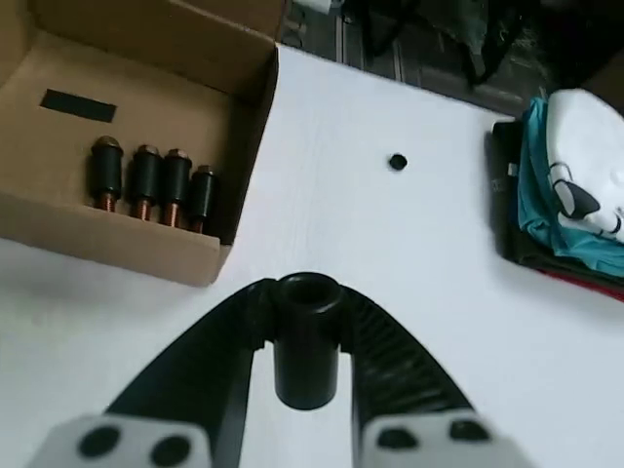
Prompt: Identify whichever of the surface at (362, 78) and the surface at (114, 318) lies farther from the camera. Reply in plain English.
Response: Of the two, the surface at (362, 78) and the surface at (114, 318), the farther is the surface at (362, 78).

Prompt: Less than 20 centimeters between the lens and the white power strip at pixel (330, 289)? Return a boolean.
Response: I don't see the white power strip anywhere in the frame.

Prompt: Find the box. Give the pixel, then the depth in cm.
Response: (128, 245), 25.6 centimeters

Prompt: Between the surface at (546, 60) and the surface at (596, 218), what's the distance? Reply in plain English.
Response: The actual distance between the surface at (546, 60) and the surface at (596, 218) is close to 230.3 centimeters.

